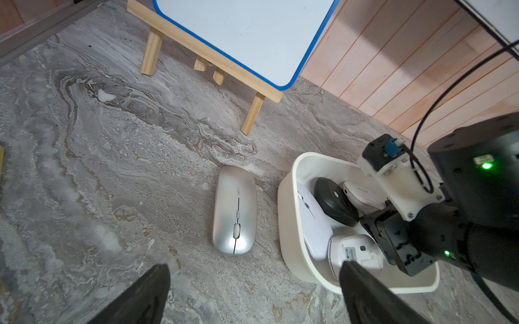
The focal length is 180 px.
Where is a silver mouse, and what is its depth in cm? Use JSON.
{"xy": [235, 209], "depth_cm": 22.1}
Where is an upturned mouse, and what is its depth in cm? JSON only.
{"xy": [353, 252], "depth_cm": 24.1}
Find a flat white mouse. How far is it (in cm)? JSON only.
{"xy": [314, 225], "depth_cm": 25.4}
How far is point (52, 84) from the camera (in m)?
0.225
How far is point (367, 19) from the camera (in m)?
0.398
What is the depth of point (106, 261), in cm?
17.2
